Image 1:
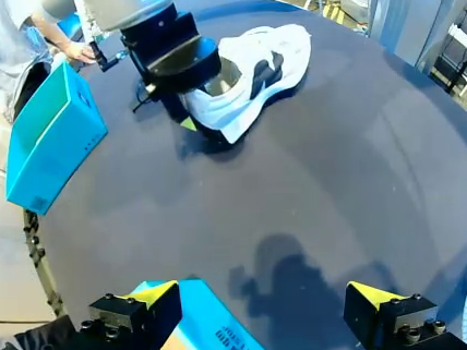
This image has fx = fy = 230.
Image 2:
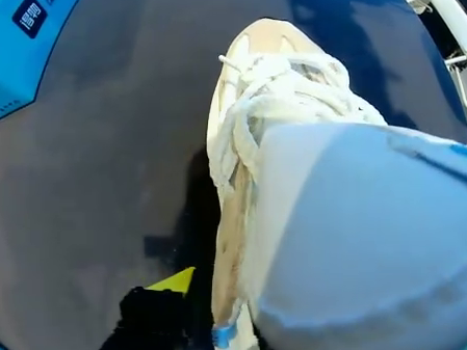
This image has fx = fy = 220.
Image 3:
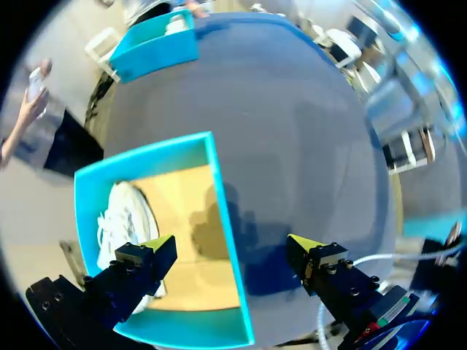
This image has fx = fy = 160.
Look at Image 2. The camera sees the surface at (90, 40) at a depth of 195 millimeters.
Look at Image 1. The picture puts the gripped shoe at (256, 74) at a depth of 333 millimeters.
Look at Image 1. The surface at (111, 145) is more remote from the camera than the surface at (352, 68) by 70 millimeters.
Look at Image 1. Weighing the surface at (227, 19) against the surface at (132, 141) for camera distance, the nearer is the surface at (132, 141).
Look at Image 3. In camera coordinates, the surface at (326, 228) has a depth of 328 millimeters.
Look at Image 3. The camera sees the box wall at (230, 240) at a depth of 185 millimeters.
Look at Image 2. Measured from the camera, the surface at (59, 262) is 156 millimeters away.
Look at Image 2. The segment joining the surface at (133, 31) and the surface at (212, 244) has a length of 244 millimeters.
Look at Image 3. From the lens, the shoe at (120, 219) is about 231 millimeters away.
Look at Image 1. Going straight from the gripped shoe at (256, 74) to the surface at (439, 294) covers 456 millimeters.
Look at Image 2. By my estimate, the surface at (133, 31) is 195 millimeters from the camera.
